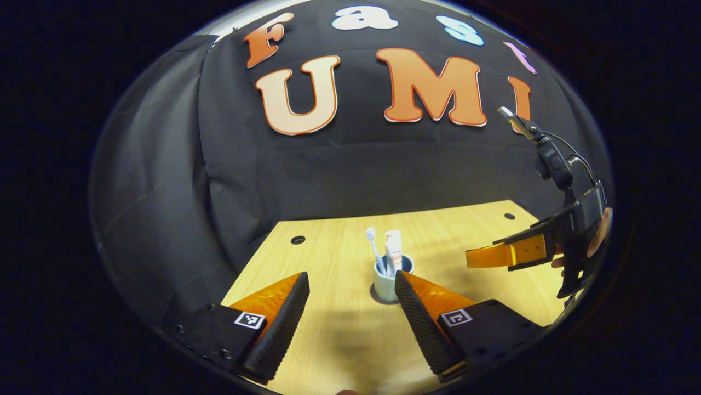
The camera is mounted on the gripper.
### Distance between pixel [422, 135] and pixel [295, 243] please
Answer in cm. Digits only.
61.6

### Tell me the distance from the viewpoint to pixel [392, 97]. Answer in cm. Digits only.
46.1

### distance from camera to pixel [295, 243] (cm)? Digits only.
58.8

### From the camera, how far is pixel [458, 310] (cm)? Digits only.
6.4

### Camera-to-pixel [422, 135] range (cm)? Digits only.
52.3

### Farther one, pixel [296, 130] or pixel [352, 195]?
pixel [352, 195]

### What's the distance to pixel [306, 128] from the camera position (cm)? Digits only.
54.7

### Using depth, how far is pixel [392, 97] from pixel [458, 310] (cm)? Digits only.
60.1

